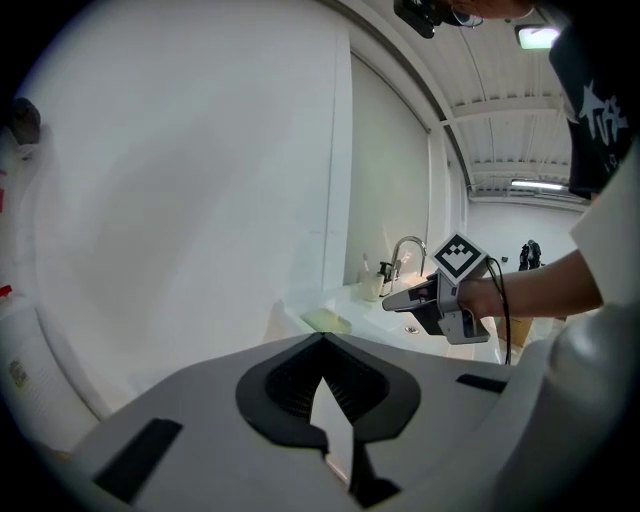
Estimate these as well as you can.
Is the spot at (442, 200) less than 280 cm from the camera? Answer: Yes
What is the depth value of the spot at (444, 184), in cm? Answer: About 154.4 cm
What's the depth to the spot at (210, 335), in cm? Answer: About 32.1 cm
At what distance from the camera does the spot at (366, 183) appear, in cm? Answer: About 82.8 cm
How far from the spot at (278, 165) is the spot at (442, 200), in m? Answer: About 2.127 m
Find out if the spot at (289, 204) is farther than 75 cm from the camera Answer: No
